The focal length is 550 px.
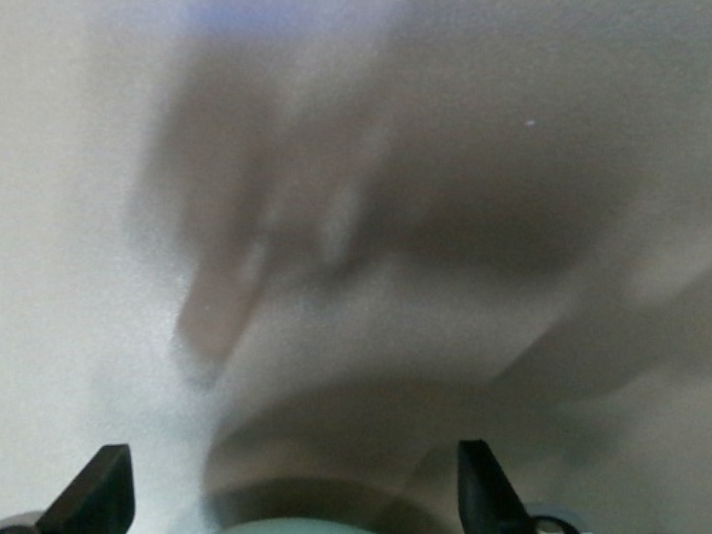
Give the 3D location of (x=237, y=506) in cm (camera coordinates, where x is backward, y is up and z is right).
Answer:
(-19.1, -8.3, -4.1)

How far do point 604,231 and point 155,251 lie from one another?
0.353 feet

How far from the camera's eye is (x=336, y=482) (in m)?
0.178

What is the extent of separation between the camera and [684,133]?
0.108 meters

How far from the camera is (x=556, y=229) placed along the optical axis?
0.403 ft

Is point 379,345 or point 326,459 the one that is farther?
point 326,459

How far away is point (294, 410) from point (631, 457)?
95mm

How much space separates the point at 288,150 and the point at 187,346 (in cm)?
6.9

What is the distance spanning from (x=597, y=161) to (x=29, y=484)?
22.1 centimetres

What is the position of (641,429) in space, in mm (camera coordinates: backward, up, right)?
(-150, -43, 76)

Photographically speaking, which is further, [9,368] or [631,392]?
[9,368]

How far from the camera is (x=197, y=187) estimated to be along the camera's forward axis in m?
0.129

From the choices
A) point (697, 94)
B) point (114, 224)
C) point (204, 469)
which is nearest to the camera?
point (697, 94)

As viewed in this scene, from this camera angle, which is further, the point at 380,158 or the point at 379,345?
the point at 379,345

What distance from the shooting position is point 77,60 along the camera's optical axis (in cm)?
11.6

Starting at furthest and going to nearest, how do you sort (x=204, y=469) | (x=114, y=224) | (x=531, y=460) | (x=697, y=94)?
1. (x=204, y=469)
2. (x=531, y=460)
3. (x=114, y=224)
4. (x=697, y=94)

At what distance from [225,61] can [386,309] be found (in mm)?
70

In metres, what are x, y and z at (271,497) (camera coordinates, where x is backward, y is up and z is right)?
(-0.187, -0.078, -0.029)

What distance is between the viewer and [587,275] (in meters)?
0.128

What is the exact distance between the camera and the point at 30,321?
160 millimetres

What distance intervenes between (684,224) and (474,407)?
0.229 ft

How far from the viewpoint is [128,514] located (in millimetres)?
146

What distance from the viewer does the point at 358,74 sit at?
0.110 metres
